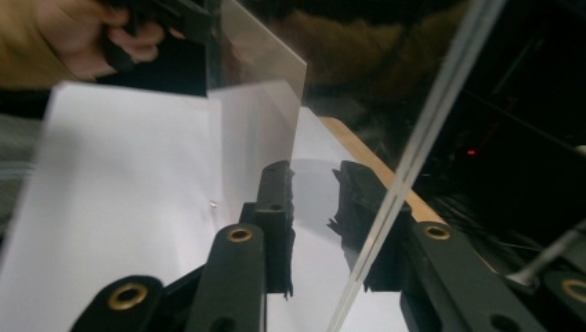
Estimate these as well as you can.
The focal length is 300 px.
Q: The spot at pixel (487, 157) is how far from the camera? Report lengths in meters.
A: 1.835 meters.
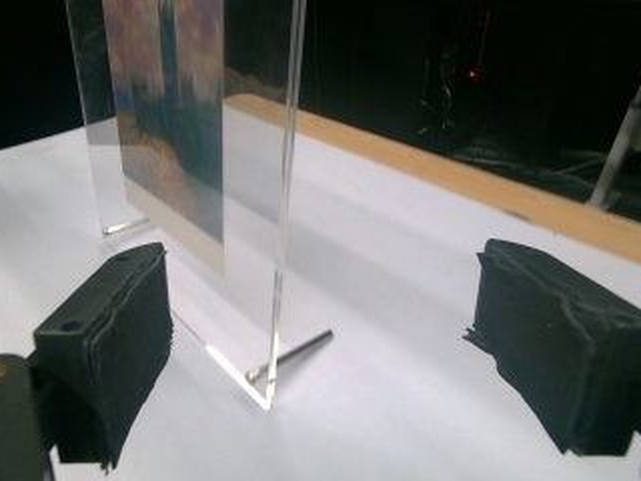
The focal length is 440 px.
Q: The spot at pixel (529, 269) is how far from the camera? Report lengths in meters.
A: 0.084 meters.
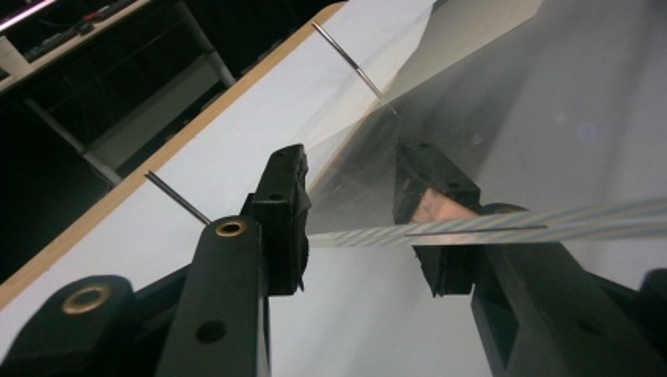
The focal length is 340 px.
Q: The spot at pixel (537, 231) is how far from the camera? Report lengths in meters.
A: 0.064 meters.
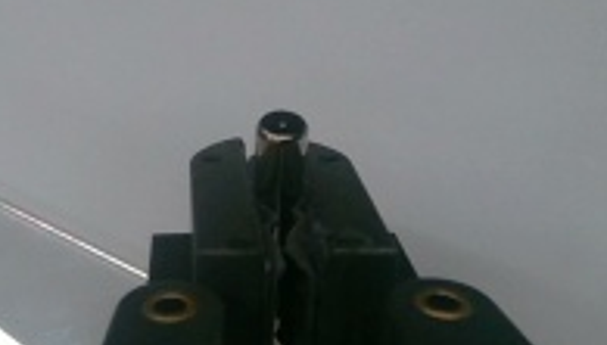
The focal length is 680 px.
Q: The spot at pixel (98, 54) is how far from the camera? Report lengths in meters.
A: 0.185 meters.
